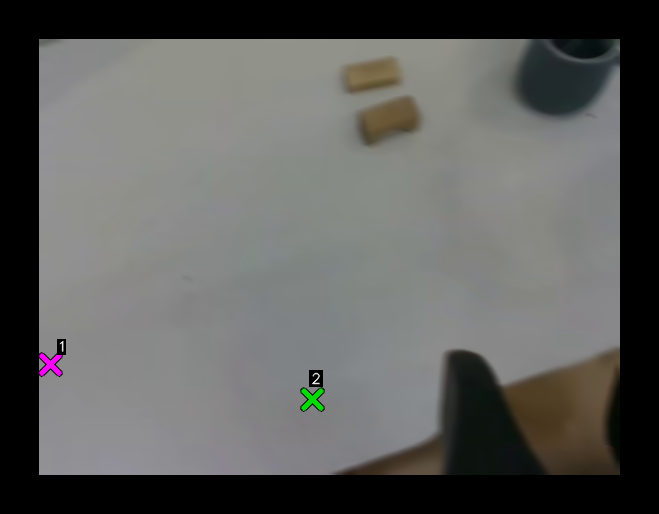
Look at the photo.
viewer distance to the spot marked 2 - 533 millimeters
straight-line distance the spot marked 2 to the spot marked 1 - 267 millimeters
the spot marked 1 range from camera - 563 millimeters
